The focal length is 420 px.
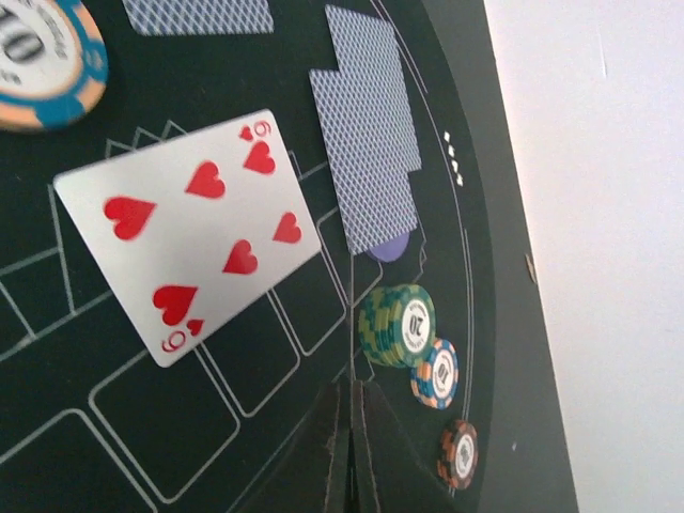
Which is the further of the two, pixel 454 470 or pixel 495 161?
pixel 495 161

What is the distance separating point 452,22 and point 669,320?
0.332m

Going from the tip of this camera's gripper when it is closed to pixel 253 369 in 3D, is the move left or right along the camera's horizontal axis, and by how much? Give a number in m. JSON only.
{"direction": "left", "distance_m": 0.034}

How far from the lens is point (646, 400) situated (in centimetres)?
42.9

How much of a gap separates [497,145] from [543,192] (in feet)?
0.259

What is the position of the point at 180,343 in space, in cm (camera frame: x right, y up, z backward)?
(-5.0, -2.7, -13.2)

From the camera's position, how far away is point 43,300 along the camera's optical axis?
0.106 m

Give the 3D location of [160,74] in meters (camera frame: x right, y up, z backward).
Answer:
(-0.057, 0.059, -0.133)

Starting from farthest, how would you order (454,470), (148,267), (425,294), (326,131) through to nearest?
(454,470) → (425,294) → (326,131) → (148,267)

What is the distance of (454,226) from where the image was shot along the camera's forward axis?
290 millimetres

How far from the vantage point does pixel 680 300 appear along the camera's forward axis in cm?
37.4

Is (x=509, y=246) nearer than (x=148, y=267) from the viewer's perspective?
No

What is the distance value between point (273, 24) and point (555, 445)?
0.498m

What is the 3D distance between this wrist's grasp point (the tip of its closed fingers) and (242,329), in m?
0.068

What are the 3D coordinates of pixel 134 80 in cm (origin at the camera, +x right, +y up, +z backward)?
(-6.2, 5.4, -12.6)

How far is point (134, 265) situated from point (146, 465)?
0.060 metres

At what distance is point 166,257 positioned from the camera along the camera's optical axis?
0.130 meters

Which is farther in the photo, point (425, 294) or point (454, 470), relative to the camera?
point (454, 470)

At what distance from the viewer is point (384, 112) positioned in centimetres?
22.6

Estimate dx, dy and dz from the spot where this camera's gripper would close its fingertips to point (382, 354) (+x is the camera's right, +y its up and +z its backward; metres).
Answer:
(0.018, -0.012, -0.102)

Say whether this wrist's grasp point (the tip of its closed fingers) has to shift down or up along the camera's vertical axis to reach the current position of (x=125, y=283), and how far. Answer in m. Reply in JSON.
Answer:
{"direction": "up", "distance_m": 0.026}

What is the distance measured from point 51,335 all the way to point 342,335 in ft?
0.382

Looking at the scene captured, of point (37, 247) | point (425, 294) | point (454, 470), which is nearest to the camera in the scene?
point (37, 247)

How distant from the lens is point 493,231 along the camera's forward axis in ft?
1.140

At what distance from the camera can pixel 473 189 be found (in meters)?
0.319

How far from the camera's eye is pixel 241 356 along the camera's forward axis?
15.1 centimetres

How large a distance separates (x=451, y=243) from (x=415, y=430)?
12.3 centimetres
